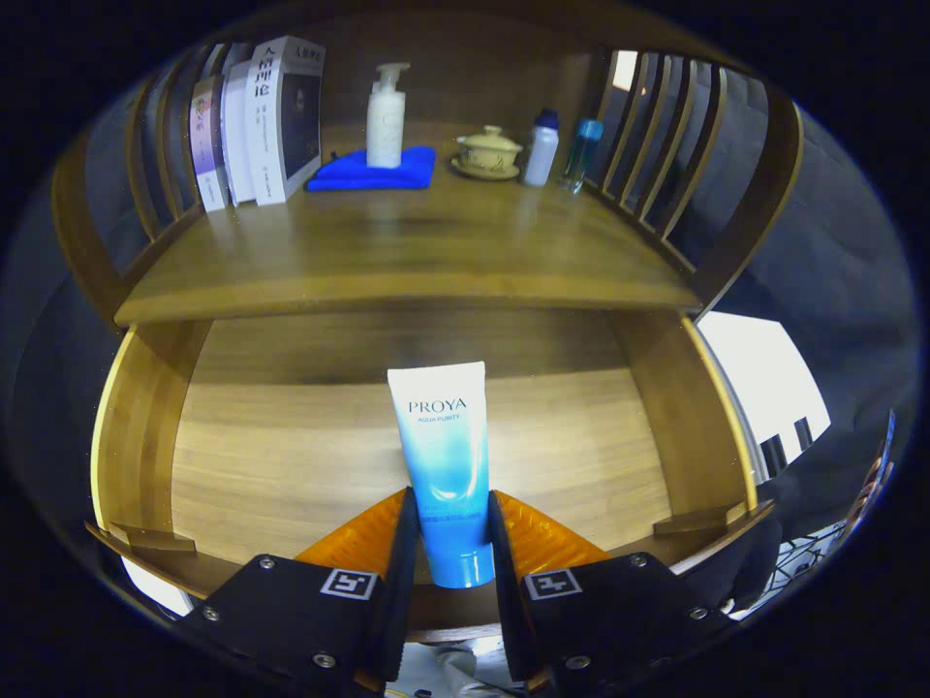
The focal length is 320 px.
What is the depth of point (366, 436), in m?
0.26
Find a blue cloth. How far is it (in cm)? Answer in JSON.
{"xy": [374, 174], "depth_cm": 28.4}
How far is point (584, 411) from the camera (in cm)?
29.1
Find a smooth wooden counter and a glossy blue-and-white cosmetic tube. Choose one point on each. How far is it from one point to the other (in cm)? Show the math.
Smooth wooden counter: pixel (404, 253), depth: about 22.3 cm
Glossy blue-and-white cosmetic tube: pixel (445, 456), depth: about 12.0 cm
Difference in the image plane: about 13.9 cm
Depth difference = 22.3 - 12.0 = 10.3 cm
Distance = sqrt(difference in the image plane^2 + depth difference^2) = sqrt(13.9^2 + 10.3^2) = 17.3 cm
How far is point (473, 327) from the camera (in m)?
0.33
